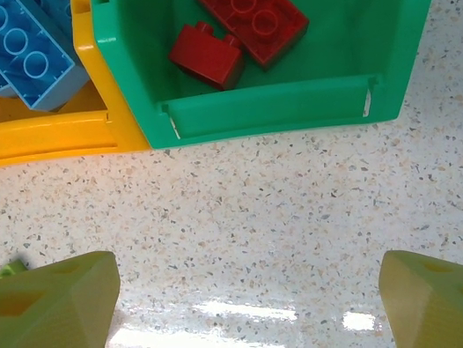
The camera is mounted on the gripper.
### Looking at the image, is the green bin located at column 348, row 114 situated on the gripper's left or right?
Right

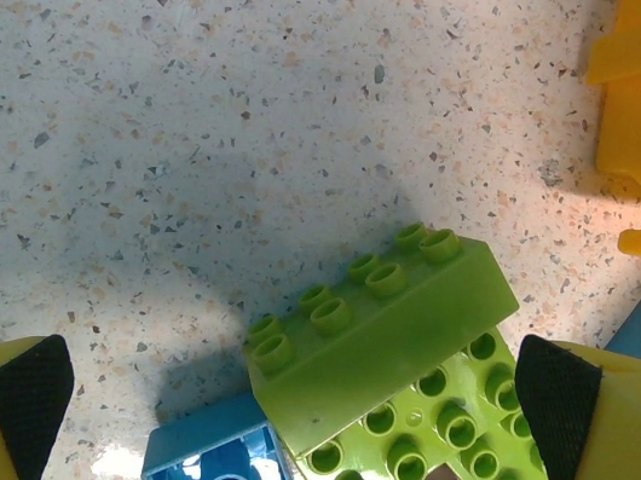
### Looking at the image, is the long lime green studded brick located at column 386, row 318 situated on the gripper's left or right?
Right

